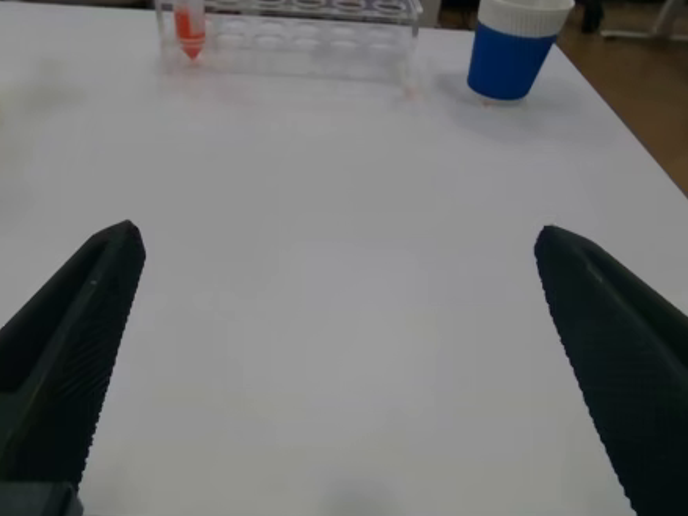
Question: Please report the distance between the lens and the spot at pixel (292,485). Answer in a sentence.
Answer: The spot at pixel (292,485) sits about 0.219 meters away.

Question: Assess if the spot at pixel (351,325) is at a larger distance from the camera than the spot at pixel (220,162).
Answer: No.

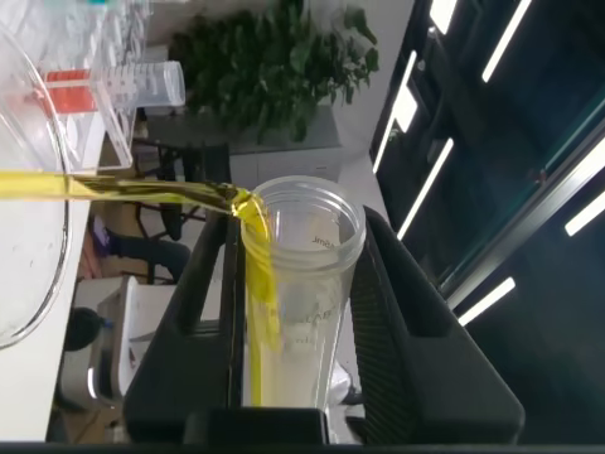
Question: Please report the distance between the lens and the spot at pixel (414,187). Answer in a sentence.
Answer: The spot at pixel (414,187) sits about 5.797 meters away.

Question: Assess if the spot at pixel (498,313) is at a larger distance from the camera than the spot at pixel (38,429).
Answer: Yes.

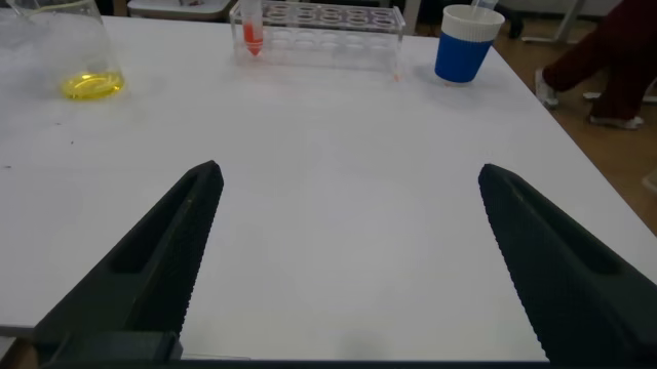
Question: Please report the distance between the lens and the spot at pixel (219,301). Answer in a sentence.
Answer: The spot at pixel (219,301) sits about 0.233 meters away.

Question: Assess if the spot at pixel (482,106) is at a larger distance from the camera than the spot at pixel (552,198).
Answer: Yes.

